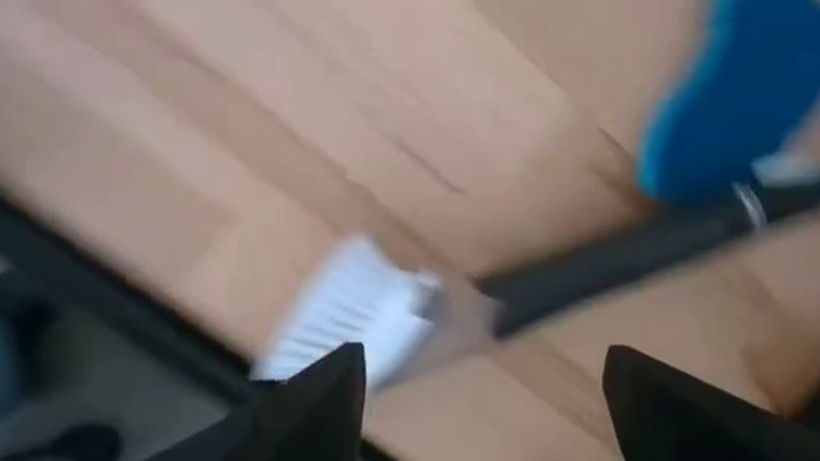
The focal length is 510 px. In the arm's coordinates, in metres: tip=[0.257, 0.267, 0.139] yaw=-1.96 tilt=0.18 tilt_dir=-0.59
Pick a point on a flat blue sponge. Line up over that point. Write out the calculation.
Flat blue sponge: at (736, 101)
Going straight down, the gripper lands at: (460, 267)
Gap right in the image ≈ 0.131 m
Gap up in the image ≈ 0.078 m
Image right, in the arm's axes = (cos(yaw), sin(yaw)) = (cos(-1.96), sin(-1.96)) = (-0.379, -0.925)
Image up, in the arm's axes = (-sin(yaw), cos(yaw)) = (0.925, -0.379)
Move = gap right × image right + gap up × image up = 0.131 × (-0.379, -0.925) + 0.078 × (0.925, -0.379) = (0.023, -0.151) m
Target = tip + move = (0.257, 0.267) + (0.023, -0.151) = (0.280, 0.116) m
Distance to move = √(0.023² + (-0.151)²) = 0.153 m
Lined up before moving (within 0.02 m)? 0.153 ≥ 0.02, so no
